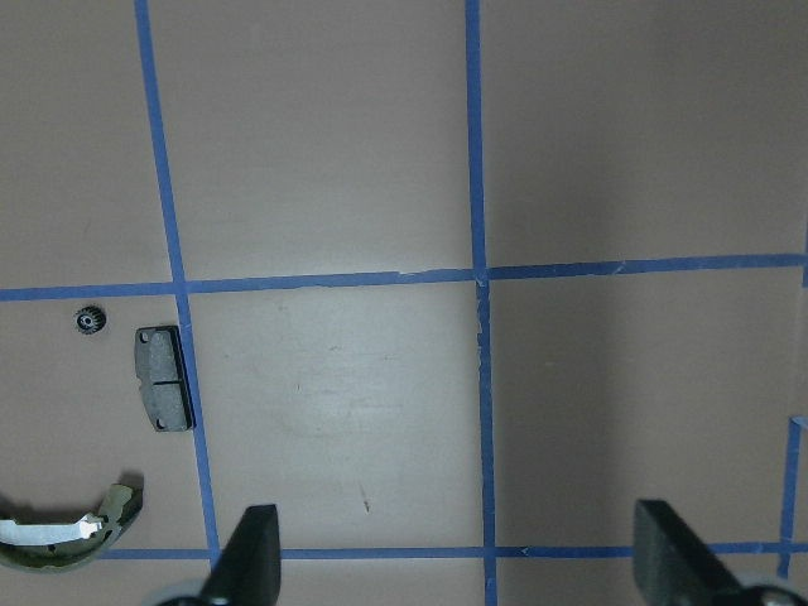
axial distance tip to the small black toothed bearing gear at column 91, row 318 - 315 millimeters
the small black toothed bearing gear at column 91, row 318 L-R distance from jaws - Left by 271 millimeters
the small black toothed bearing gear at column 91, row 318 vert. offset from the tool axis, wrist cam - Up by 11 millimeters
